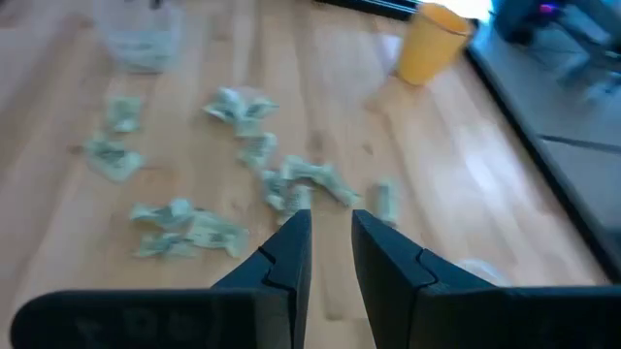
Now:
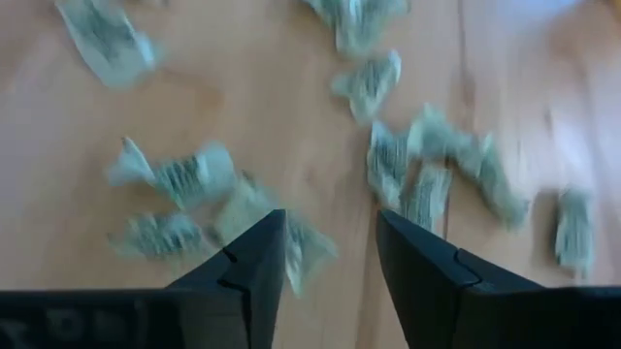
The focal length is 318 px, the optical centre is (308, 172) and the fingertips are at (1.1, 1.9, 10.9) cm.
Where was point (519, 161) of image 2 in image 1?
[353, 173]
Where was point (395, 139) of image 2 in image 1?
[277, 176]
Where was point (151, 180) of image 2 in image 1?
[151, 218]
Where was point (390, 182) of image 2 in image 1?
[277, 198]
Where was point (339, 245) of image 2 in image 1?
[253, 232]
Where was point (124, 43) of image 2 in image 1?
[121, 157]
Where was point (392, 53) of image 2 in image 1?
[267, 133]
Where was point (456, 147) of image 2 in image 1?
[311, 173]
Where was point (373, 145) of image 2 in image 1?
[263, 182]
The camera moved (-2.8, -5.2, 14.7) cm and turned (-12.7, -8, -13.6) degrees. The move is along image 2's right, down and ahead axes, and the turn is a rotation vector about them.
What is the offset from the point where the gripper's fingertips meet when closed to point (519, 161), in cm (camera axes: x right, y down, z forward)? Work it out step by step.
In image 1: (353, 173)
Lens distortion: small
With the camera's turn undone = (353, 173) rotated by (12.7, 8, 13.6) degrees = (408, 118)
Parallax in x = 408 - 519 = -111 px
Pixels from centre = 408 - 308 = 100 px
Depth = (focal length · move right - pixels from centre · move ahead) / parallax = (318 · (-2.8) - 100 · 14.7) / (-111) = (-890.4 - 1470) / (-111) = -2360.4 / (-111) = 21.3 cm
Right of the camera ≈ 14.3 cm
Down from the camera ≈ -0.7 cm
From the fingertips = (right, down, depth) - fingertips = (14.3, -0.7, 21.3) - (1.1, 1.9, 10.9) = (13.2, -2.6, 10.4) cm
Would closing now pinch that exact spot? no
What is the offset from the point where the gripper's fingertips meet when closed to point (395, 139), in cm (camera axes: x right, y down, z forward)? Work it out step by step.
In image 1: (277, 176)
Lens distortion: small
With the camera's turn undone = (277, 176) rotated by (12.7, 8, 13.6) degrees = (329, 103)
Parallax in x = 329 - 395 = -66 px
Pixels from centre = 329 - 308 = 21 px
Depth = (focal length · move right - pixels from centre · move ahead) / parallax = (318 · (-2.8) - 21 · 14.7) / (-66) = (-890.4 - 308.7) / (-66) = -1199.1 / (-66) = 18.2 cm
Right of the camera = (x - centre x) · depth / focal length = (395 - 308) · 18.2 / 318 = 5.0 cm
Down from the camera = (y - centre y) · depth / focal length = (139 - 172) · 18.2 / 318 = -1.9 cm
From the fingertips = (right, down, depth) - fingertips = (5.0, -1.9, 18.2) - (1.1, 1.9, 10.9) = (3.9, -3.8, 7.3) cm
Would closing now pinch that exact spot? no
